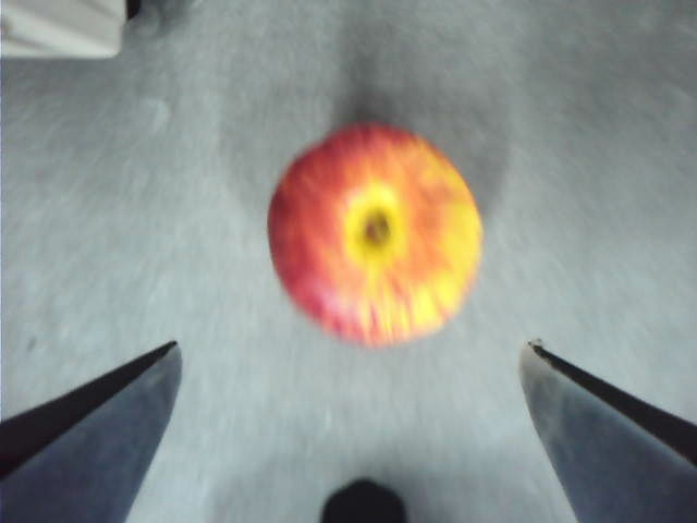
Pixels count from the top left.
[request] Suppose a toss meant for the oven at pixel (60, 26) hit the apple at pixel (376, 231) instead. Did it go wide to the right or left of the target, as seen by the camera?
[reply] right
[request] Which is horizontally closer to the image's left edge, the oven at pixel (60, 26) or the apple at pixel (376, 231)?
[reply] the oven
